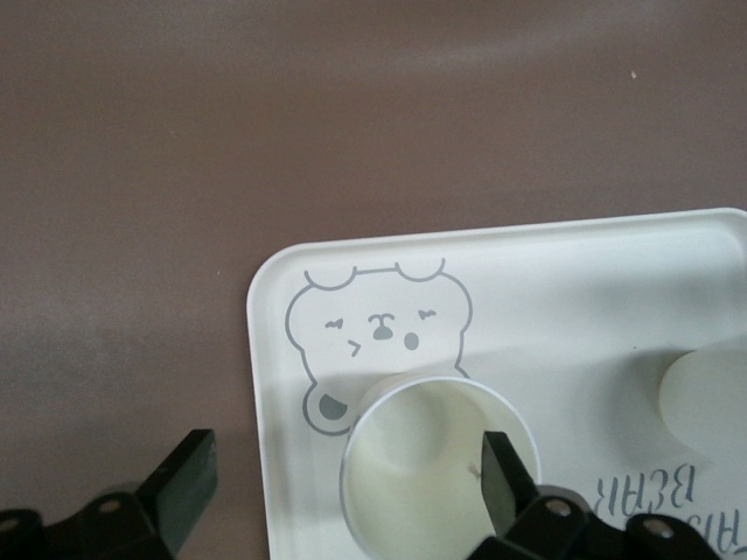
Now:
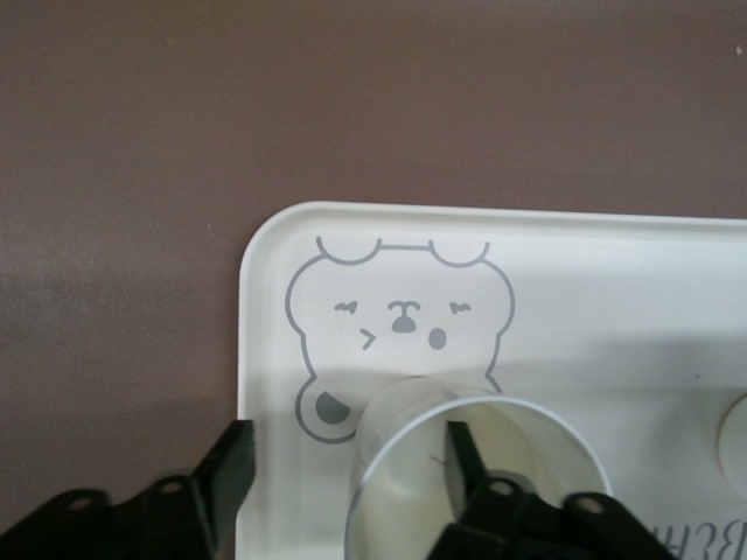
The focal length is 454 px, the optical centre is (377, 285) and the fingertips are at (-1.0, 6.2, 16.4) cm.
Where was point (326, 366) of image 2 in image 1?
[324, 374]
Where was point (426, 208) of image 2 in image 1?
[389, 237]
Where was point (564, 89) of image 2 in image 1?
[493, 126]
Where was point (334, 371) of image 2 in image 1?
[331, 377]
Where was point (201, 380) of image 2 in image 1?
[225, 396]
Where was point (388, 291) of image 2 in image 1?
[366, 307]
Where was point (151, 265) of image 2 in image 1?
[176, 309]
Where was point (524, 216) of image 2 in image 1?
[470, 234]
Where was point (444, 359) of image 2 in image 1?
[419, 357]
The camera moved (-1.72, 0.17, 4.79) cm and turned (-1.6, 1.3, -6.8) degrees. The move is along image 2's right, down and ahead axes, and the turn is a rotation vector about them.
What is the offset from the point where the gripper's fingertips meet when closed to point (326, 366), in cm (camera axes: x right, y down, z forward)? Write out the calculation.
In image 1: (324, 374)
Lens distortion: small
Without the rotation = (324, 374) rotated by (1.6, -1.3, 6.8) degrees = (304, 354)
Disparity in x = 304 - 326 = -22 px
Pixels from centre = 304 - 377 = -73 px
Depth = (focal length × move right - pixels from centre × move ahead) / disparity = (454 × (-1.72) - (-73) × 4.79) / (-22) = (-780.88 - (-349.67)) / (-22) = -431.21 / (-22) = 19.6 cm
Right of the camera = (x - centre x) × depth / focal length = (326 - 377) × 19.6 / 454 = -2.2 cm
Down from the camera = (y - centre y) × depth / focal length = (366 - 285) × 19.6 / 454 = 3.5 cm
From the fingertips = (right, down, depth) - fingertips = (-2.2, 3.5, 19.6) - (-1.0, 6.2, 16.4) = (-1.2, -2.7, 3.2) cm
Would the fingertips close on that exact spot? no
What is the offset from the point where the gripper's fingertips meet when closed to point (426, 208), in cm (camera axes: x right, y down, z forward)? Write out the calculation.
In image 1: (389, 237)
Lens distortion: small
Without the rotation = (389, 237) rotated by (1.6, -1.3, 6.8) degrees = (385, 225)
Disparity in x = 385 - 426 = -41 px
Pixels from centre = 385 - 377 = 8 px
Depth = (focal length × move right - pixels from centre × move ahead) / disparity = (454 × (-1.72) - 8 × 4.79) / (-41) = (-780.88 - 38.32) / (-41) = -819.2 / (-41) = 20.0 cm
Right of the camera = (x - centre x) × depth / focal length = (426 - 377) × 20.0 / 454 = 2.2 cm
Down from the camera = (y - centre y) × depth / focal length = (208 - 285) × 20.0 / 454 = -3.4 cm
From the fingertips = (right, down, depth) - fingertips = (2.2, -3.4, 20.0) - (-1.0, 6.2, 16.4) = (3.2, -9.6, 3.6) cm
Would the fingertips close on that exact spot? no
